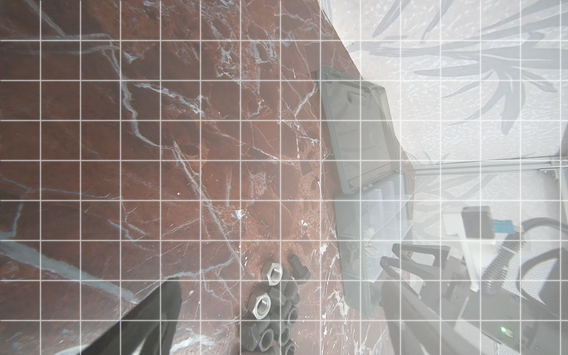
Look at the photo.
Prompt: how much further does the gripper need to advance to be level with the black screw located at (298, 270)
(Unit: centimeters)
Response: 12.2cm

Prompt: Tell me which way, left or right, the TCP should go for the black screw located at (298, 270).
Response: right

